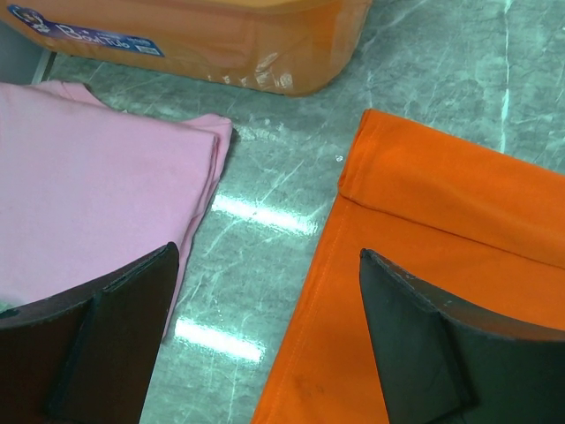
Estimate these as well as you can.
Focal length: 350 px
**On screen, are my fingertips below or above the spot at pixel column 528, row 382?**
above

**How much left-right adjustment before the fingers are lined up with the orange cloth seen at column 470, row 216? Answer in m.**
0.174 m right

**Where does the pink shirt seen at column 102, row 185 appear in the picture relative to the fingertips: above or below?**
above

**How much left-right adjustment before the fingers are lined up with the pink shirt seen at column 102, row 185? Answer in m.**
0.165 m left

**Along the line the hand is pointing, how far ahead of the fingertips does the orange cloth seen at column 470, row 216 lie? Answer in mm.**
116 mm

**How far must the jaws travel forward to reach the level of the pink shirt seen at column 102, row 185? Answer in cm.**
14.4 cm

